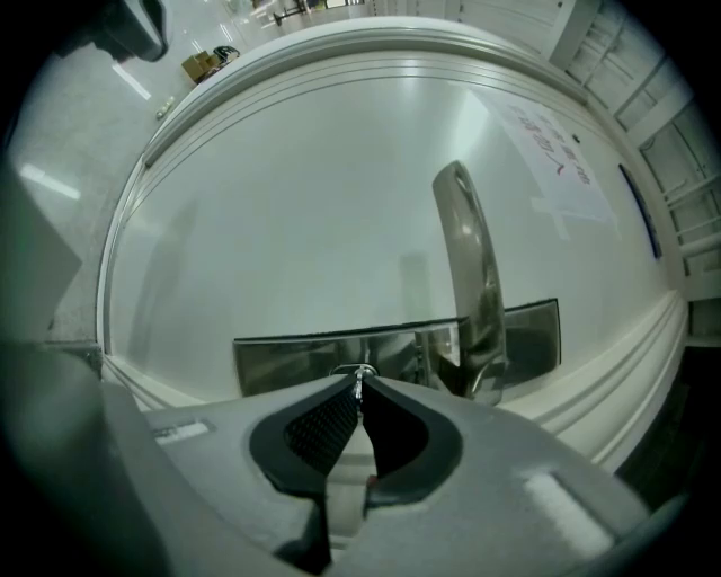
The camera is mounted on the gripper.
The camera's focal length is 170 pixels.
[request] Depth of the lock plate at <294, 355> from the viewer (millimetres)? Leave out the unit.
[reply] 134
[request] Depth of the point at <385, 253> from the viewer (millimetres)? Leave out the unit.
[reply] 144
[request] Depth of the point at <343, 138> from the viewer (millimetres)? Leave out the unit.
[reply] 174
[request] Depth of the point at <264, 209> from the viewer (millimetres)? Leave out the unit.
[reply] 172
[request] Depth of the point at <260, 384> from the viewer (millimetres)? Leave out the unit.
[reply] 135
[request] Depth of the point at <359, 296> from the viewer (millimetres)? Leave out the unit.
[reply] 141
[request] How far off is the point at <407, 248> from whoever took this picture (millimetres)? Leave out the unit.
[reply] 142
